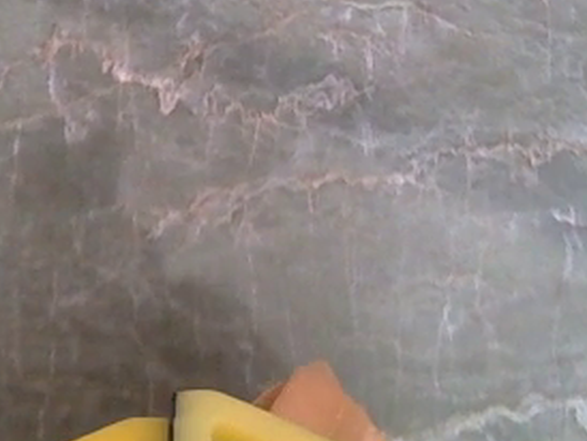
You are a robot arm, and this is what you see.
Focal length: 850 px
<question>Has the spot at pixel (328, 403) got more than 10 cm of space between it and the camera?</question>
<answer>yes</answer>
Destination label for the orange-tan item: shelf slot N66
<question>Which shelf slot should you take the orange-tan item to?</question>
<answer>Slot N66.</answer>
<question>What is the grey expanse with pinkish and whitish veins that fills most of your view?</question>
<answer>It looks like a grey stone or marble-patterned surface.</answer>
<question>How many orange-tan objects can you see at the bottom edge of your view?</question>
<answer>Just one.</answer>
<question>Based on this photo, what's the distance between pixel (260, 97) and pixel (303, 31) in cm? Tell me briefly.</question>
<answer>approx 2.1 cm</answer>
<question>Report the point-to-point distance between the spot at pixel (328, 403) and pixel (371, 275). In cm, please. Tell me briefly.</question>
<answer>roughly 3.5 cm</answer>
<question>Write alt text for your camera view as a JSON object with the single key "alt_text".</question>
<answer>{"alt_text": "A grey marbled surface with pink and white veins, with yellow gripper parts and an orange-tan object at the bottom edge."}</answer>
